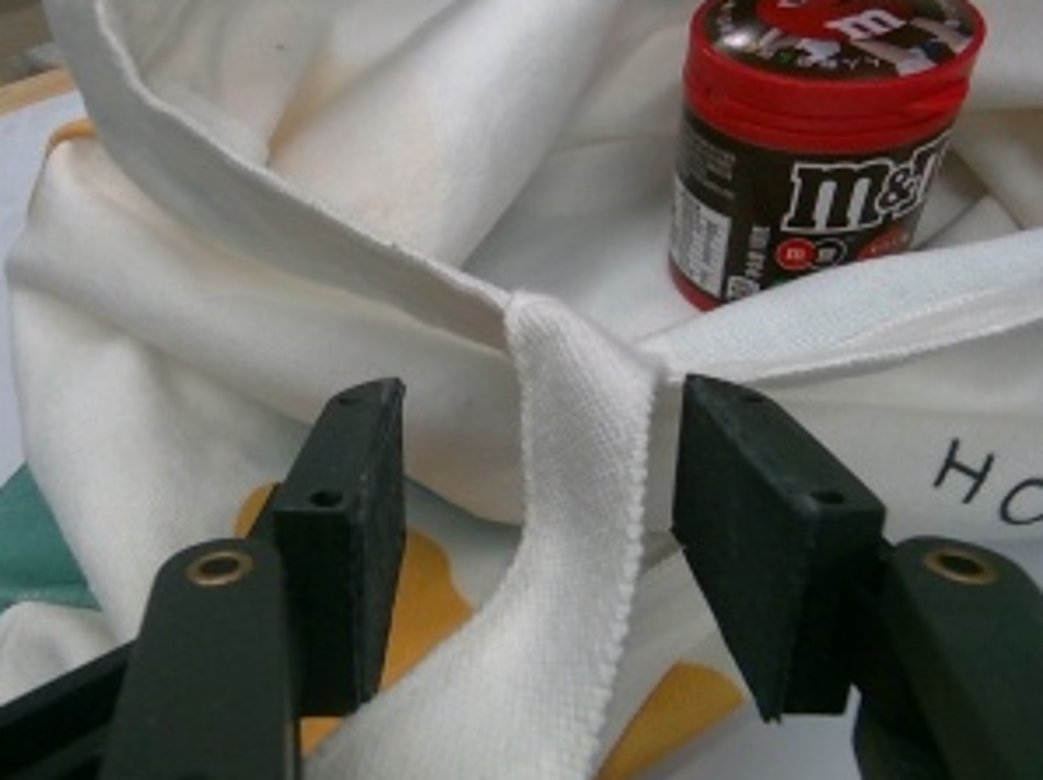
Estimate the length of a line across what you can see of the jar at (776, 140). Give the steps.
Real size: about 5.8 cm
Endpoints: (685, 133), (943, 155)
Apparent size = sqrt((943 - 685)^2 + (155 - 133)^2) = 259 px
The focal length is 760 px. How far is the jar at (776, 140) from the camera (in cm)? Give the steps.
Depth = focal length * real size / apparent size = 760 * 5.8 / 259 = 17.0 cm
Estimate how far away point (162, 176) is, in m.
0.147
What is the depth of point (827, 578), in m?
0.071
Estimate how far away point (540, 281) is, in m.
0.239
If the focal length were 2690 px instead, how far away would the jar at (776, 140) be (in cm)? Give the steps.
Depth = focal length * real size / apparent size = 2690 * 5.8 / 259 = 60.2 cm
